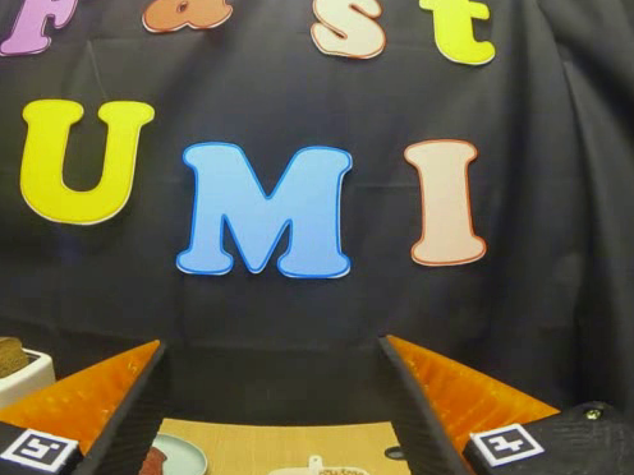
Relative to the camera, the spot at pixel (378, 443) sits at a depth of 65.9 centimeters.
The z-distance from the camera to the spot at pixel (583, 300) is 73.6 centimeters.
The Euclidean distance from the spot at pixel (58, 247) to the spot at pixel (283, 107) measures 58.8 centimeters.
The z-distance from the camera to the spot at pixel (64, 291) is 73.9 centimeters.
